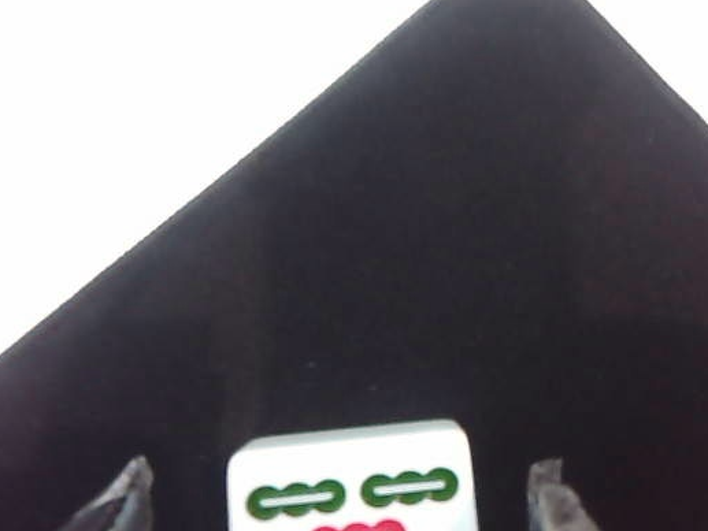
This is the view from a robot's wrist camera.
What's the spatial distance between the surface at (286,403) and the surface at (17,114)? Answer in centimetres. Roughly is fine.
9 cm
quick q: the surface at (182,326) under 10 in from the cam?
yes
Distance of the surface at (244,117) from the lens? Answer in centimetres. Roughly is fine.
15 cm
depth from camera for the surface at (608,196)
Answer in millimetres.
139 mm
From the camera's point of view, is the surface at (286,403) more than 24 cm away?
no
